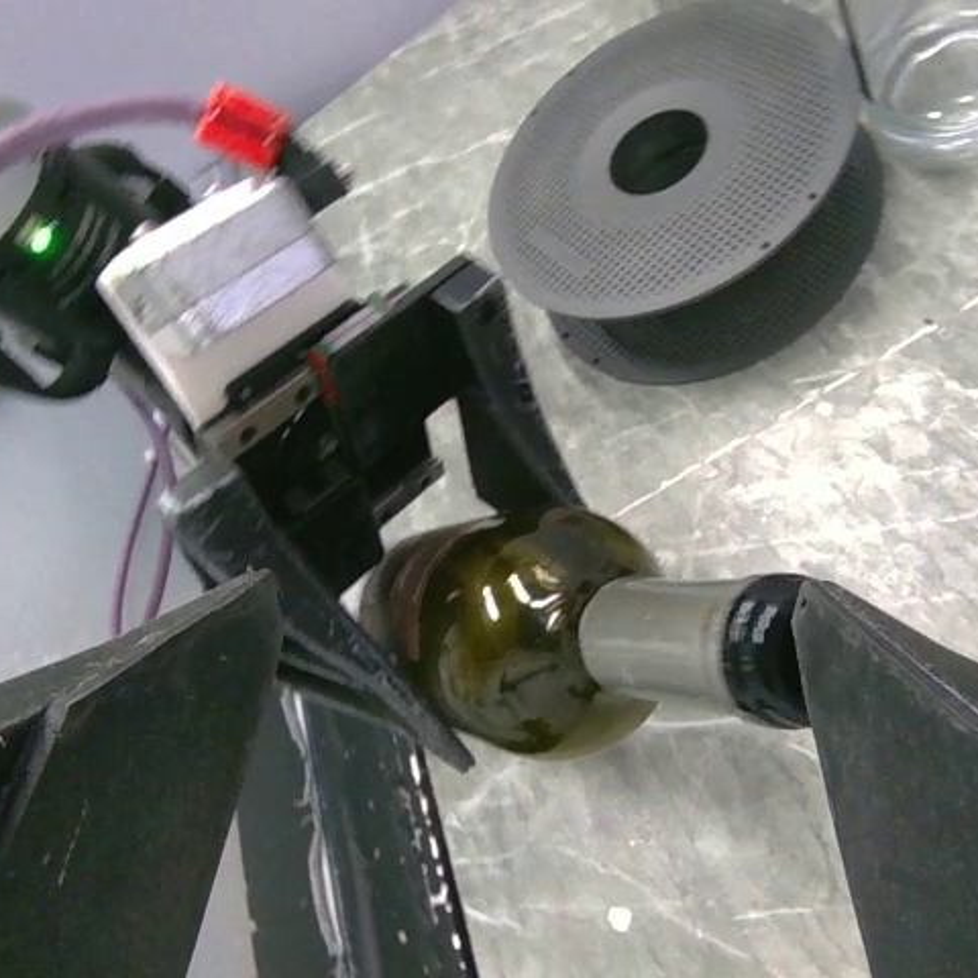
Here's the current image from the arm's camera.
To line up with the gripper, the grey perforated disc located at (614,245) should be shifted sideways, as seen in the image, to the left.
Pushing the dark wine bottle to the grey perforated disc moves it, in depth from the camera, farther
Along the image's vertical axis, the dark wine bottle is displaced from the grey perforated disc in this direction: down.
